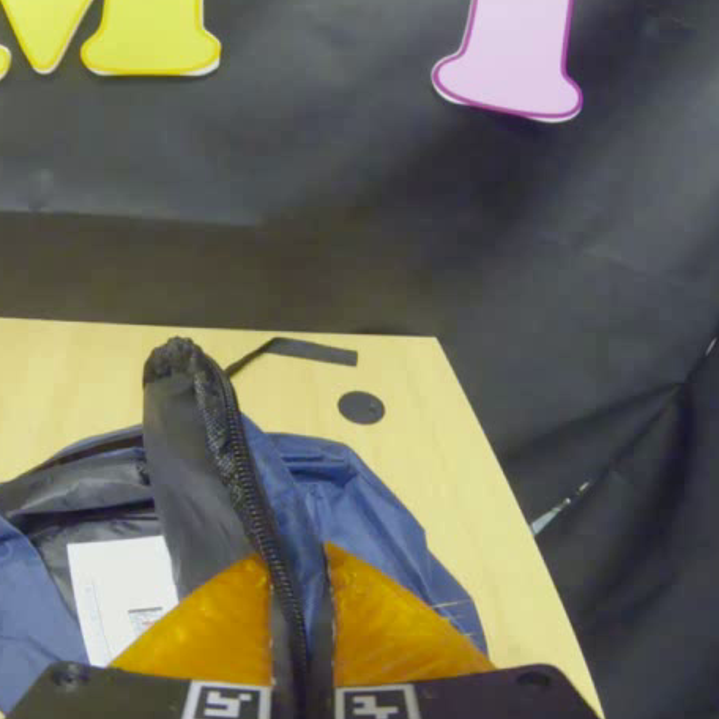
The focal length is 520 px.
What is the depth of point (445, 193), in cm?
53.4
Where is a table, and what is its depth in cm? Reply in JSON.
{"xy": [38, 383], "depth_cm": 56.6}
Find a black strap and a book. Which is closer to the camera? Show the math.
Black strap: pixel (325, 355), depth ≈ 66.7 cm
Book: pixel (125, 596), depth ≈ 33.0 cm
Comparison: 33.0 < 66.7
Closer to the camera: book
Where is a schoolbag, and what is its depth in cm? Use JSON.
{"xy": [7, 574], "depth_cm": 31.4}
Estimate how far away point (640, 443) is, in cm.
70.4
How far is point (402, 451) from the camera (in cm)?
54.3
